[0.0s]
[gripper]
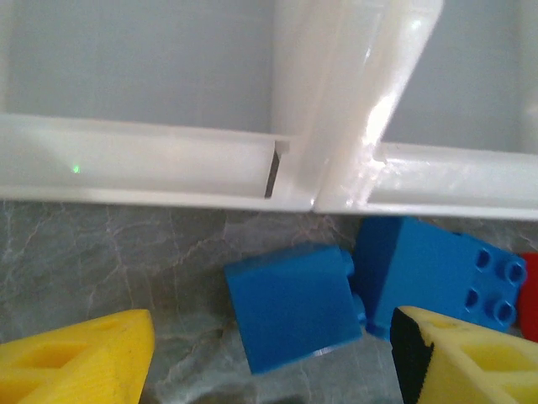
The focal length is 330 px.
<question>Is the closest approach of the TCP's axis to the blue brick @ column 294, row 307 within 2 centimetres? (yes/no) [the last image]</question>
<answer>yes</answer>
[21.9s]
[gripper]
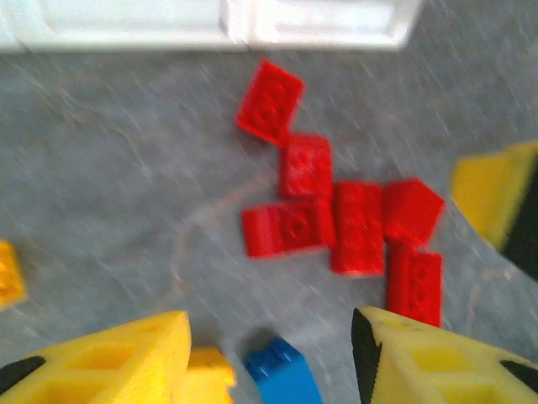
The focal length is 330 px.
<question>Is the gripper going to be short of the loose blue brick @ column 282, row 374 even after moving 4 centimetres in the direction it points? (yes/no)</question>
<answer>yes</answer>
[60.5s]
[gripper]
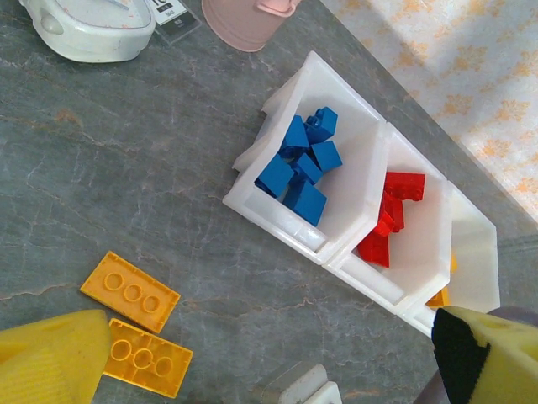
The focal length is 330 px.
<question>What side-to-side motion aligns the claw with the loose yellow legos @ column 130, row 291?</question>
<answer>left by 10.1 centimetres</answer>
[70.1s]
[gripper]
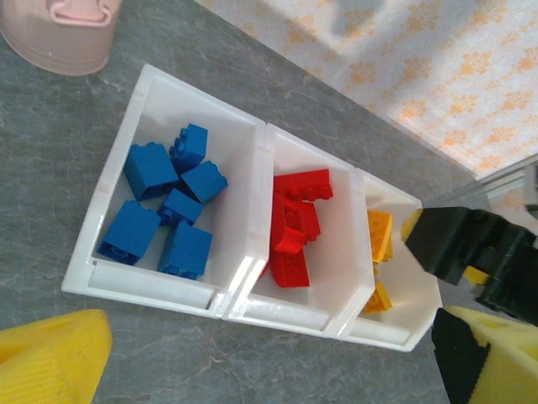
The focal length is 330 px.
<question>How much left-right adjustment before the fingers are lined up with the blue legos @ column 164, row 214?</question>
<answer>left by 9.1 centimetres</answer>
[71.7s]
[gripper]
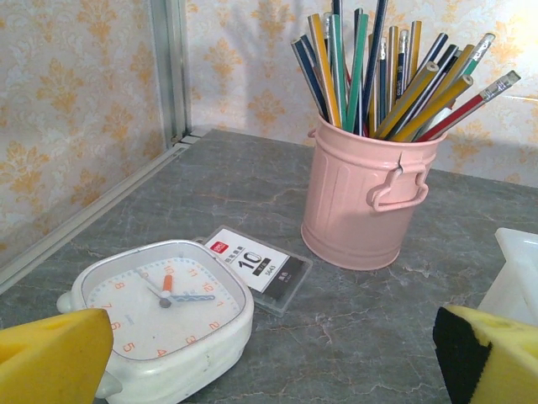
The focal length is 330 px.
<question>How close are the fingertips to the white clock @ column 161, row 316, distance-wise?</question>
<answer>approx. 11.1 centimetres</answer>
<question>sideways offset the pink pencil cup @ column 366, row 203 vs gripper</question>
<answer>right by 7.0 centimetres</answer>
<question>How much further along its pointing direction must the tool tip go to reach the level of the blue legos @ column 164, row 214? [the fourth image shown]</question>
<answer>approx. 18.2 centimetres</answer>
